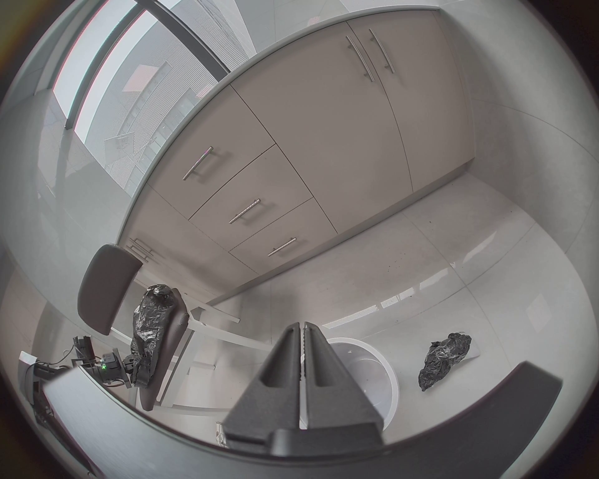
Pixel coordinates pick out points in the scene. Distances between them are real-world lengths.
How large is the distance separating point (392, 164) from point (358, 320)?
0.573 meters

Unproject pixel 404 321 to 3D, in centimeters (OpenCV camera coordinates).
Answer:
(34.1, 26.5, 43.7)

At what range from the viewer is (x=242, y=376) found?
1.988 feet

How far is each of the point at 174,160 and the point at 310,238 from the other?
59.2 centimetres

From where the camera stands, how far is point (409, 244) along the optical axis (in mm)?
585

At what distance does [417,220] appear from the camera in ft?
2.033

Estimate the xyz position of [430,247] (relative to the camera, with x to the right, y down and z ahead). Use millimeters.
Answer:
(508, 29, 523)

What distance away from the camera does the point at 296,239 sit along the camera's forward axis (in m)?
0.675

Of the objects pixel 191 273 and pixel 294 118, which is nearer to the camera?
pixel 294 118

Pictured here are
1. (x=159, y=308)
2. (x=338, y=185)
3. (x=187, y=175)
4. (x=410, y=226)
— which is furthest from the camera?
(x=410, y=226)

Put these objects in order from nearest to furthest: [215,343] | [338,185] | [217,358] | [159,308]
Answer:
[159,308], [338,185], [217,358], [215,343]

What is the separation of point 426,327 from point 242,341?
605mm

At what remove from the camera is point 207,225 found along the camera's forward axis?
1.942 feet

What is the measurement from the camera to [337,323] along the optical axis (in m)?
0.567

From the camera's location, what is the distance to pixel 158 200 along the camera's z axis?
1.600 ft

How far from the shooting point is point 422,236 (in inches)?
22.30

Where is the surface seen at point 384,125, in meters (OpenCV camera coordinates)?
(0.270, -0.362, 0.408)

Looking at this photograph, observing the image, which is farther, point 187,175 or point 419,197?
point 419,197

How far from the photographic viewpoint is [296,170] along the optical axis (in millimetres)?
498

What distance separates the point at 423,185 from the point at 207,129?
2.679 feet

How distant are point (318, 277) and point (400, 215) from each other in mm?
492

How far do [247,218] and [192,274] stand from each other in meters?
0.510

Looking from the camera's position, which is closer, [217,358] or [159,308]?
[159,308]
